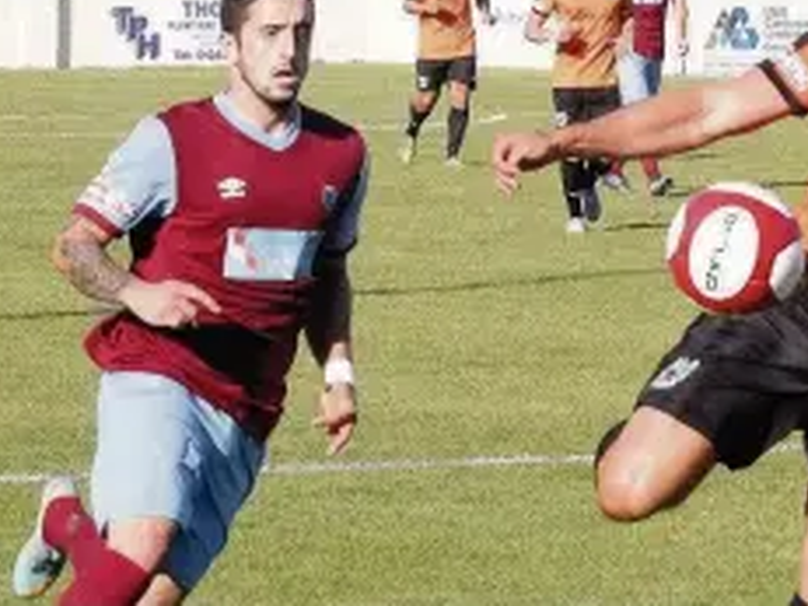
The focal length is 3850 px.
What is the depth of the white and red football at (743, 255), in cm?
886.7
